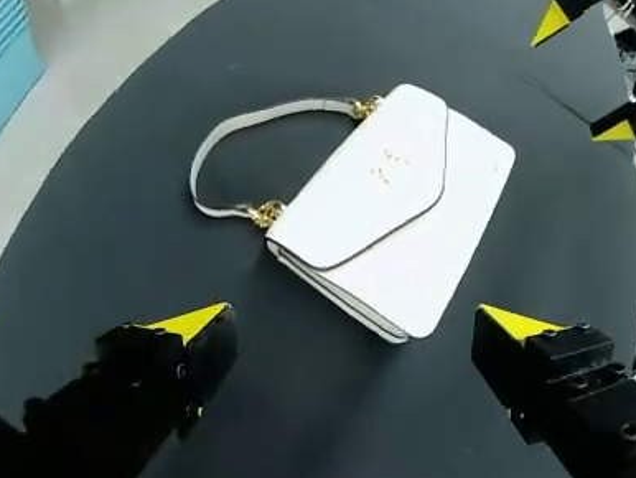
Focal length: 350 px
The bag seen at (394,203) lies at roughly 10.1 in from the camera.
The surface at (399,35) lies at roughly 15.8 in from the camera.
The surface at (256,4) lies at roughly 15.3 in from the camera.
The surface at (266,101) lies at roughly 13.4 in from the camera.
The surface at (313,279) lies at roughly 10.5 in from the camera.
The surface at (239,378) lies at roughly 10.3 in from the camera.
